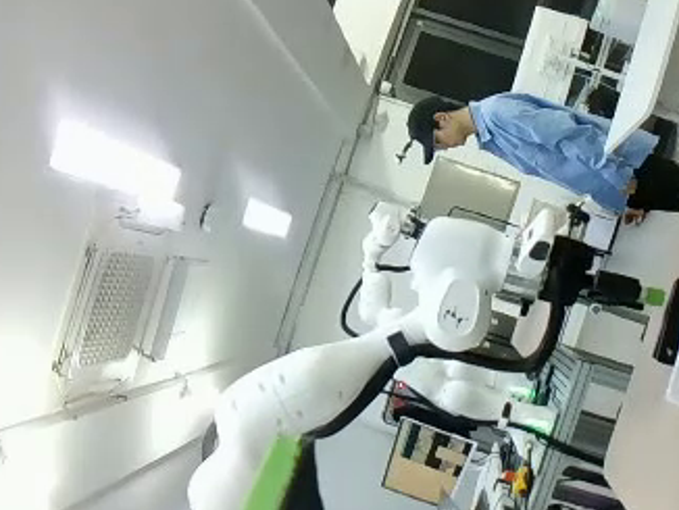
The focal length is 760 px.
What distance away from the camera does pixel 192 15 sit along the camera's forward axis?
8.999ft

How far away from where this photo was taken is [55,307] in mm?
2523

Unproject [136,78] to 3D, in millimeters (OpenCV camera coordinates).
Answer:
(-724, -608, 2562)

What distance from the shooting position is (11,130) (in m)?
2.060

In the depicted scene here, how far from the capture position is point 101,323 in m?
2.821

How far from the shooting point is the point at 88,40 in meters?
2.259

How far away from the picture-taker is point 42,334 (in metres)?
2.489

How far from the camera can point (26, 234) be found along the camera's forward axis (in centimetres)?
227.1

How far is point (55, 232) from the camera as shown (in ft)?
7.889

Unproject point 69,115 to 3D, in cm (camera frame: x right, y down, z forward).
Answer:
(-86.7, -43.1, 229.8)

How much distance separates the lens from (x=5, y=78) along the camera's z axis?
1.966 m
